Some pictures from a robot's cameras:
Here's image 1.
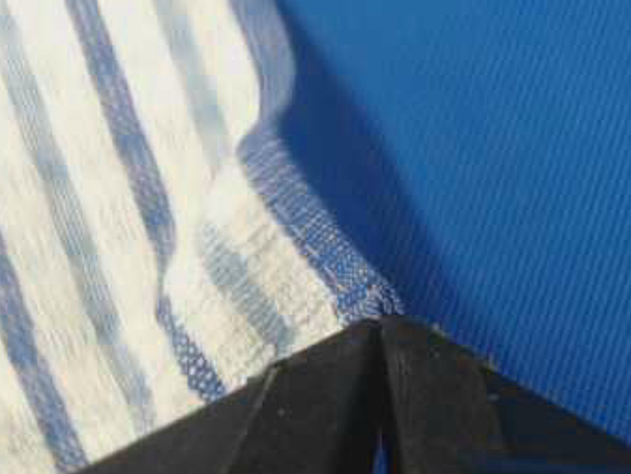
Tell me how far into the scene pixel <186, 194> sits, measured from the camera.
Roughly 8.1 inches from the viewpoint.
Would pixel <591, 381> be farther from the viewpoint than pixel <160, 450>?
Yes.
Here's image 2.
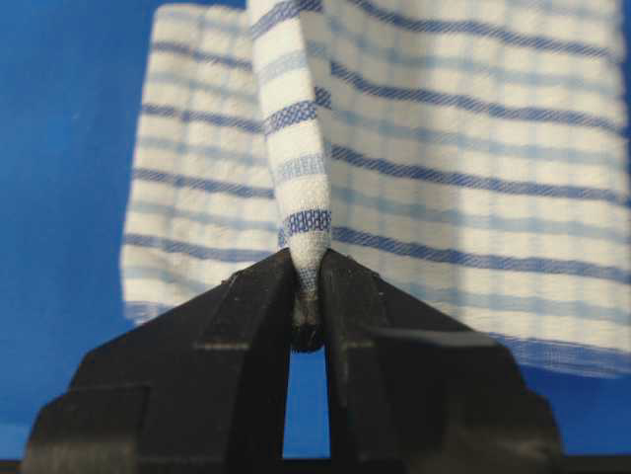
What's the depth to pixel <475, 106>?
9.5 inches.
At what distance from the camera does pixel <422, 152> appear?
Close to 9.3 inches.
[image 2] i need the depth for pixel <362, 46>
The camera is 9.3 inches from pixel <362, 46>.
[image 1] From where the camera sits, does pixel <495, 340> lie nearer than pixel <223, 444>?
No.
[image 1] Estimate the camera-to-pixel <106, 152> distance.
The camera is 8.2 inches from pixel <106, 152>.
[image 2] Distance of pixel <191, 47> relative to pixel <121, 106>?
About 1.6 inches.
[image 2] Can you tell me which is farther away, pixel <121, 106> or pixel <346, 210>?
That's pixel <121, 106>.
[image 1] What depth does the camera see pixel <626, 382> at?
7.3 inches, roughly.
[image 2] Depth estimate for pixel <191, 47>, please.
About 9.8 inches.
